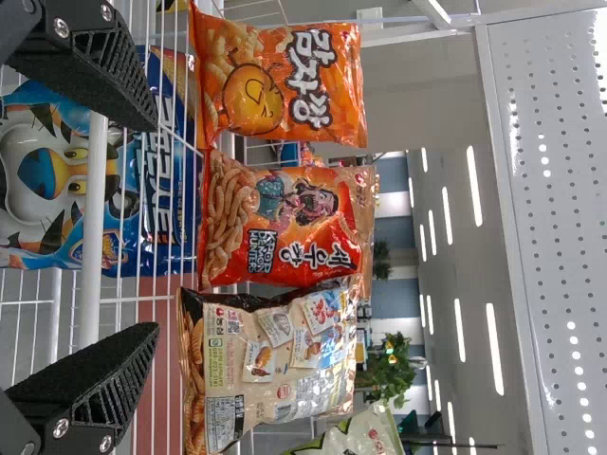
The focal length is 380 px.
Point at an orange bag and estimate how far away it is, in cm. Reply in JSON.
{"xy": [285, 82], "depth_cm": 43.8}
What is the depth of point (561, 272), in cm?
42.0
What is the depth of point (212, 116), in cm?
42.2
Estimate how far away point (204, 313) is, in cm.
35.9
